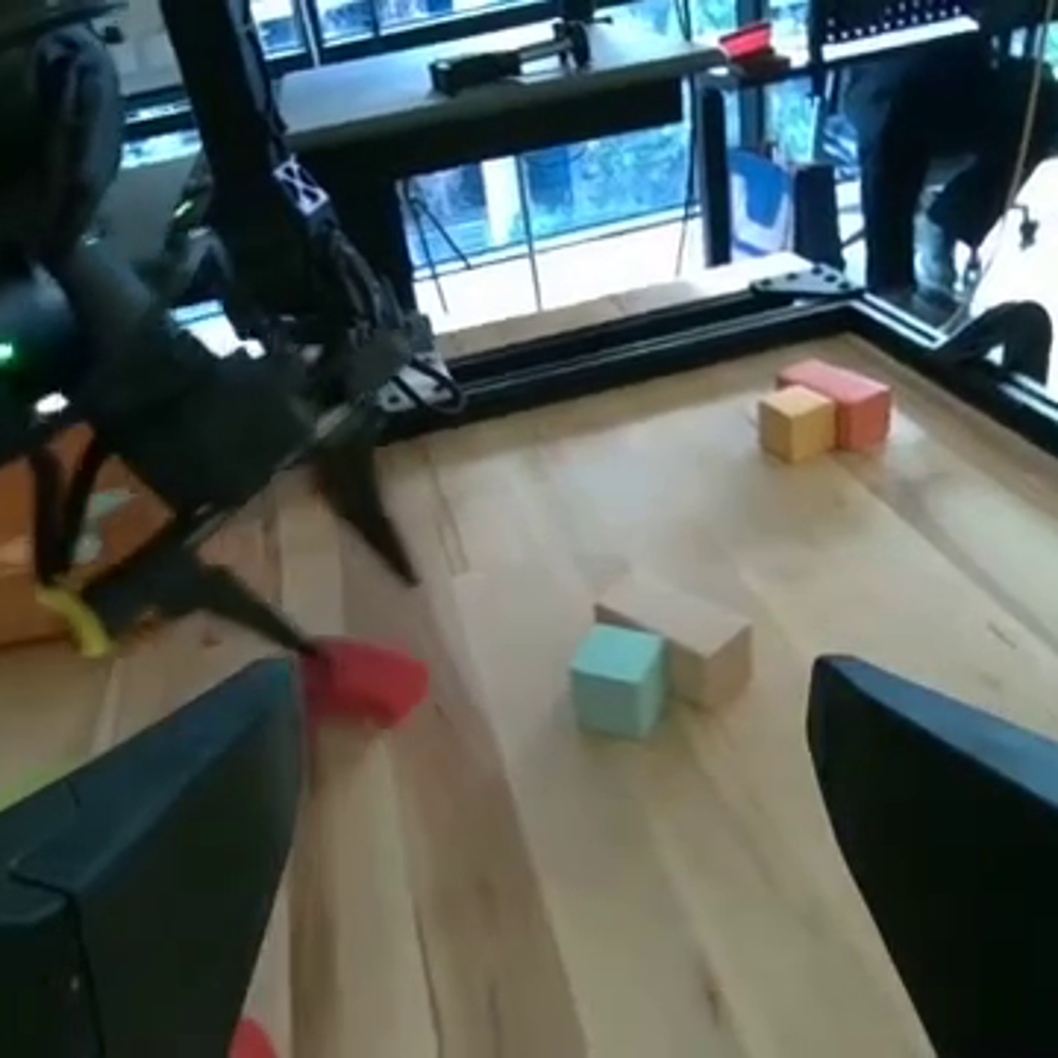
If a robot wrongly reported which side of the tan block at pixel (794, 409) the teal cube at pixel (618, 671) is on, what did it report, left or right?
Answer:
right
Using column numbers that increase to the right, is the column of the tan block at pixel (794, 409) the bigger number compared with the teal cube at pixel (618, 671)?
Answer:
yes
